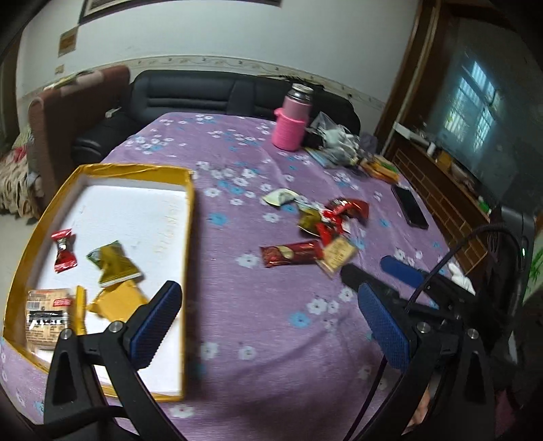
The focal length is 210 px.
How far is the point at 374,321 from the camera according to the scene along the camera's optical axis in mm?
89

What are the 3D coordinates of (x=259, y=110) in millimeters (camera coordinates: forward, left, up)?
(1314, 69, 799)

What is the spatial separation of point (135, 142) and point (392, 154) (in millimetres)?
1553

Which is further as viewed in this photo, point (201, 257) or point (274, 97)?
point (274, 97)

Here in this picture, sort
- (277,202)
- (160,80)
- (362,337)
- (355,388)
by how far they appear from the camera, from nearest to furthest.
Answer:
(355,388)
(362,337)
(277,202)
(160,80)

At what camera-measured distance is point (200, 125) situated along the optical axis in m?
0.558

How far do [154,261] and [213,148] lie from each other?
33.5cm

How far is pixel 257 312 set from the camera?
21.7cm

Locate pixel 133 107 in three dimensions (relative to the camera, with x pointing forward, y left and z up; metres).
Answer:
(1.103, 0.985, 0.849)

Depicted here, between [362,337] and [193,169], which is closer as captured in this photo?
[362,337]

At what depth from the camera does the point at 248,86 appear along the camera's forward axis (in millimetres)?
1225

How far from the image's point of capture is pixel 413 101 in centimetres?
104.5

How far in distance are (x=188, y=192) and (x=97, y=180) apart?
18.7cm

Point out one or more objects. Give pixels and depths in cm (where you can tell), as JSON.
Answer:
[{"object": "black sofa", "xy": [203, 95], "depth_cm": 119.8}, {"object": "long red bar", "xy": [291, 253], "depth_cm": 27.4}, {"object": "pink flask", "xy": [291, 118], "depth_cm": 47.7}, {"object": "yellow packet", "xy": [117, 301], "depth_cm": 15.1}, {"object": "green-gold packet", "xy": [113, 265], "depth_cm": 17.5}, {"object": "red candy", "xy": [64, 251]}]

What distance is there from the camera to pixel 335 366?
181mm

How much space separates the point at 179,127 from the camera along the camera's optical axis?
52.1cm

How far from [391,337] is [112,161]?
1.628 feet

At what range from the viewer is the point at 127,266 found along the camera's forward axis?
18.9 centimetres
